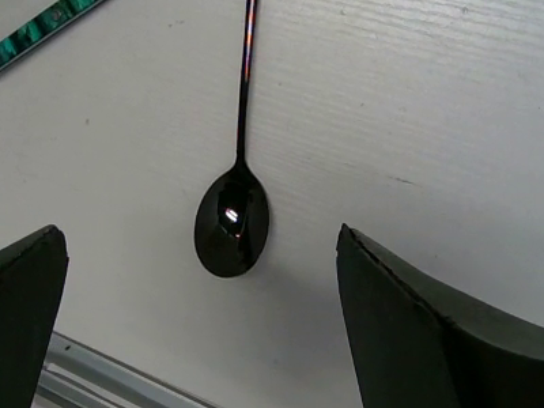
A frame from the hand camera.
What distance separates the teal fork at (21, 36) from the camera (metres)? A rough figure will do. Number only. 0.28
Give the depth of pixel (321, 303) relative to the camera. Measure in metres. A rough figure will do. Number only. 0.28
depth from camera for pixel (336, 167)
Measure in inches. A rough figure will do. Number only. 10
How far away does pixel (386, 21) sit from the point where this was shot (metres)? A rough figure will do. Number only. 0.25
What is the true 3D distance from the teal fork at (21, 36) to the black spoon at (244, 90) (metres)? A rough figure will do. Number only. 0.13
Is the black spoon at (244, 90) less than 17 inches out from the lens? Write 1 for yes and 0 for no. 1
